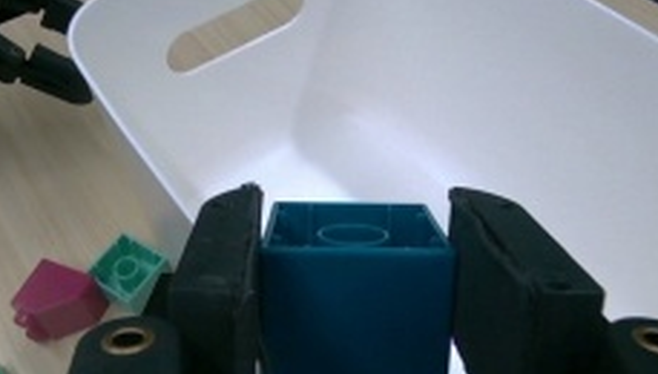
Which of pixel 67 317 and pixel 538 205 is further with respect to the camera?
pixel 538 205

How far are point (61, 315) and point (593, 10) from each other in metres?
0.281

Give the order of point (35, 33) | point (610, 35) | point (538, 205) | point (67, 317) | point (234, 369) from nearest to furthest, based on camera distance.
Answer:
point (234, 369), point (610, 35), point (67, 317), point (538, 205), point (35, 33)

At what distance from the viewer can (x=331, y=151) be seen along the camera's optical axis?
40.3cm

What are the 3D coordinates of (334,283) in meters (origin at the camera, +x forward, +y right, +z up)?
(0.092, 0.001, -0.014)

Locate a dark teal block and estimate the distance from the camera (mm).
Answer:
(354, 306), 92 mm

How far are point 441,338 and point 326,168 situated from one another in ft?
0.992

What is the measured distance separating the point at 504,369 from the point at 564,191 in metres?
0.257

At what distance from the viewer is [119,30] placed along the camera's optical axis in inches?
10.73

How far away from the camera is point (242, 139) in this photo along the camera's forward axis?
0.373 metres

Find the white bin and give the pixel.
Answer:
[613, 139]

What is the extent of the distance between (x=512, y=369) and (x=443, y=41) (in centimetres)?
27.7

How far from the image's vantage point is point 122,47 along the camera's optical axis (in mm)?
279

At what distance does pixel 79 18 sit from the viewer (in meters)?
0.248

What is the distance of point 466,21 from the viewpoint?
31.3 centimetres

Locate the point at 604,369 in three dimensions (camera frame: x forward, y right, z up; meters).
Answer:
(0.070, 0.031, -0.020)

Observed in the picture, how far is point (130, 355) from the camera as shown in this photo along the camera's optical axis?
0.212 ft

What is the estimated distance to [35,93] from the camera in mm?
436

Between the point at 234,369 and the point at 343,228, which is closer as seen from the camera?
the point at 234,369
